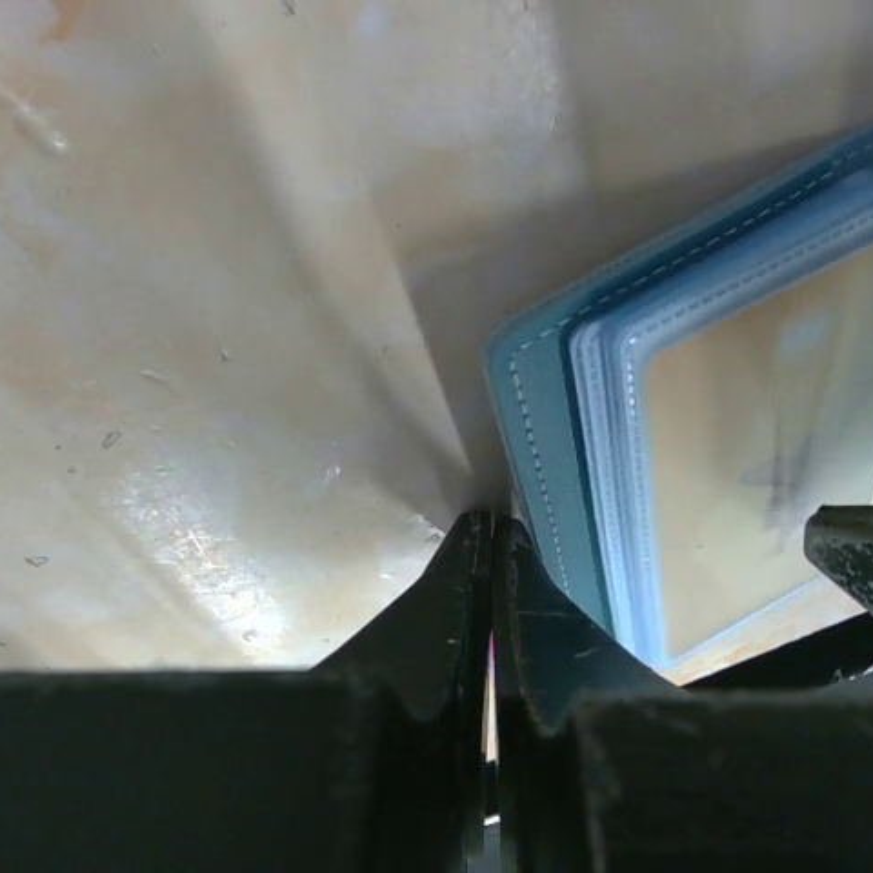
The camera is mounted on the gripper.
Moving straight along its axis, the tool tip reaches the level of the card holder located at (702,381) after 0.008 m.
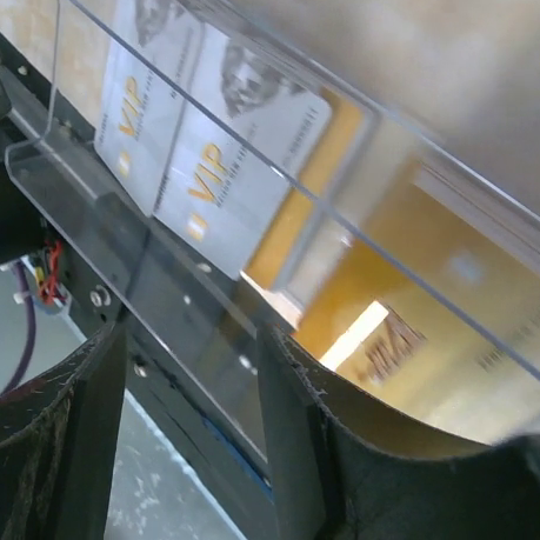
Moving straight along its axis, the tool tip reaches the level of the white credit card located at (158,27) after 0.105 m.
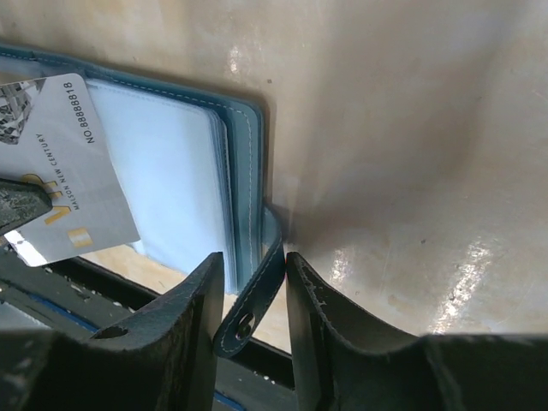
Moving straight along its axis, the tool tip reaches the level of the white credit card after 0.028 m.
